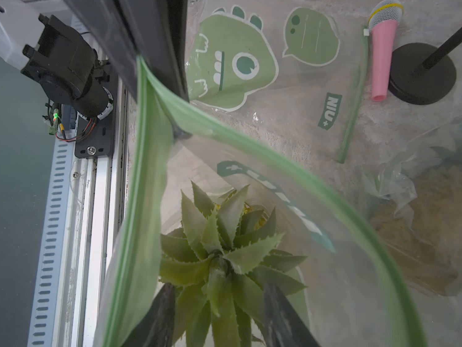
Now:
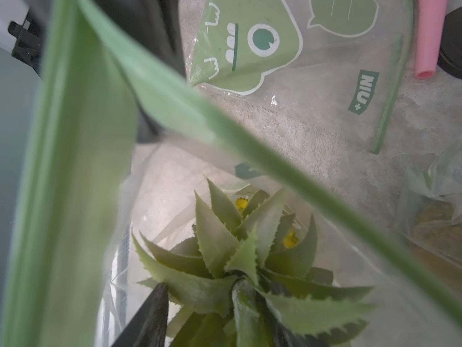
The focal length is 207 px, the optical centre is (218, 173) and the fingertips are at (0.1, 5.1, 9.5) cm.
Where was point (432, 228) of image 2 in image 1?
[382, 222]
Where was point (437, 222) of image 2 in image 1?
[385, 217]
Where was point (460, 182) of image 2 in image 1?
[400, 184]
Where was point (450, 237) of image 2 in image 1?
[395, 229]
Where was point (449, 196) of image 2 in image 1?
[392, 195]
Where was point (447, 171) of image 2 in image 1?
[391, 176]
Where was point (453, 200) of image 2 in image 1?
[396, 199]
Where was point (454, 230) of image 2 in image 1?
[397, 223]
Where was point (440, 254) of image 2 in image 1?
[388, 243]
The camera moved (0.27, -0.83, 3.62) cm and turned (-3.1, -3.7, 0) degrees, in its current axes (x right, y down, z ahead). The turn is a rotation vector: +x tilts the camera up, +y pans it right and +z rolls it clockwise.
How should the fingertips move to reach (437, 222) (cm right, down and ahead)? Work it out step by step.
Match in image 1: (385, 217)
Lens distortion: small
Without the rotation = (385, 217) rotated by (3.1, 3.7, 0) degrees = (406, 208)
Disparity in x = 406 - 437 = -31 px
Pixels from centre = 406 - 218 = 188 px
Depth = (focal length · move right - pixels from centre · move ahead) / disparity = (207 · 0.27 - 188 · 3.62) / (-31) = (55.89 - 680.56) / (-31) = -624.67 / (-31) = 20.2 cm
Right of the camera ≈ 21.4 cm
Down from the camera ≈ 4.4 cm
Offset = (right, down, depth) - fingertips = (21.4, 4.4, 20.2) - (0.1, 5.1, 9.5) = (21.3, -0.7, 10.7) cm
Between the fingers? no
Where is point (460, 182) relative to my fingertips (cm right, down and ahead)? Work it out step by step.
Match in image 1: (400, 184)
Lens distortion: small
Without the rotation = (400, 184) rotated by (3.1, 3.7, 0) degrees = (425, 173)
Disparity in x = 425 - 460 = -35 px
Pixels from centre = 425 - 218 = 207 px
Depth = (focal length · move right - pixels from centre · move ahead) / disparity = (207 · 0.27 - 207 · 3.62) / (-35) = (55.89 - 749.34) / (-35) = -693.45 / (-35) = 19.8 cm
Right of the camera = (x - centre x) · depth / focal length = (460 - 218) · 19.8 / 207 = 23.1 cm
Down from the camera = (y - centre y) · depth / focal length = (182 - 173) · 19.8 / 207 = 0.9 cm
Offset = (right, down, depth) - fingertips = (23.1, 0.9, 19.8) - (0.1, 5.1, 9.5) = (23.0, -4.2, 10.3) cm
Between the fingers? no
